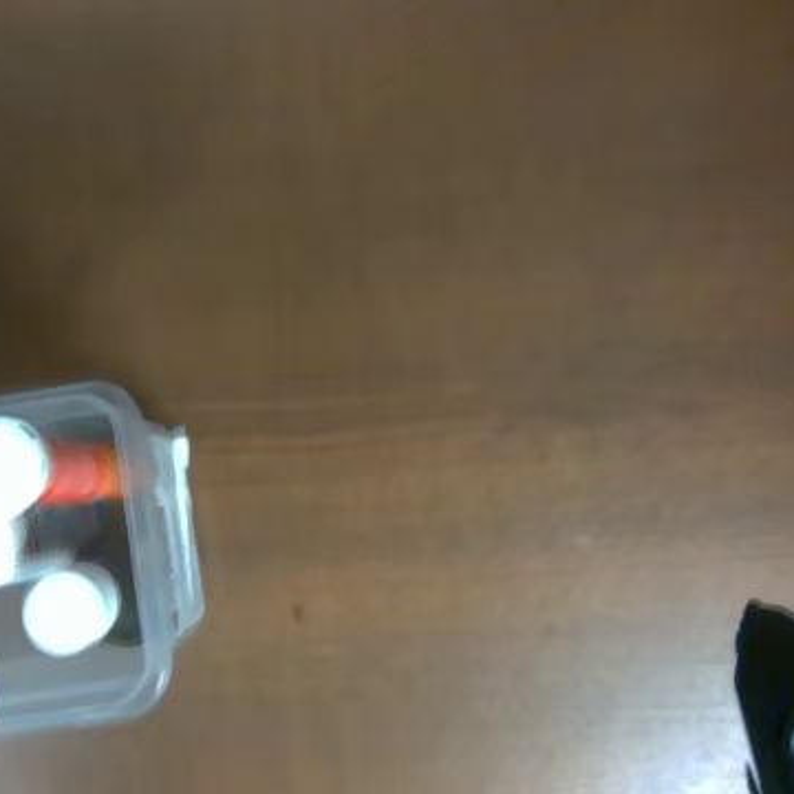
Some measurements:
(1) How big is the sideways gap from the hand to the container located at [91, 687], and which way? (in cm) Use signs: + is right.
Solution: -10.1
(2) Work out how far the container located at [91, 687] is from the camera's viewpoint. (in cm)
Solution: 29.5
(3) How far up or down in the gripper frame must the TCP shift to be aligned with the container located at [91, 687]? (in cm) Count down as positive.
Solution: 16.1
